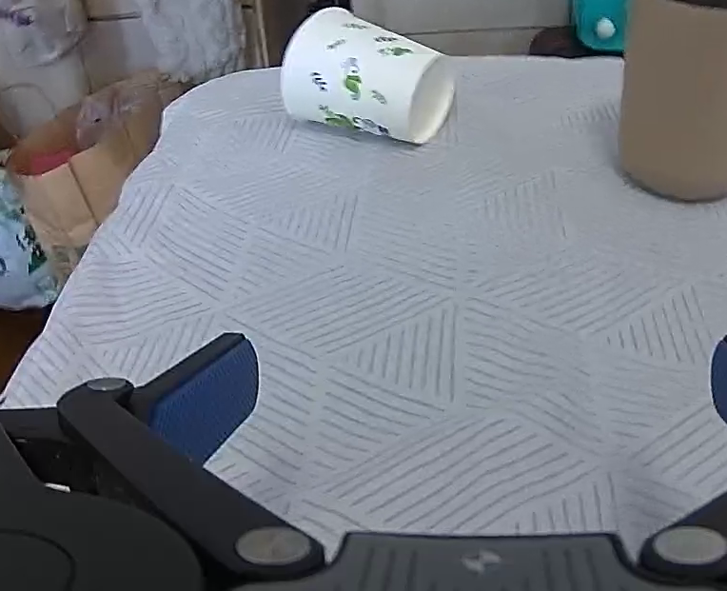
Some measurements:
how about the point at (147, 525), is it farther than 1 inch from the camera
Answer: Yes.
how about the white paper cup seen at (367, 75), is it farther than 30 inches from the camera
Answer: No.
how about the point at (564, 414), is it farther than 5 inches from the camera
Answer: Yes.
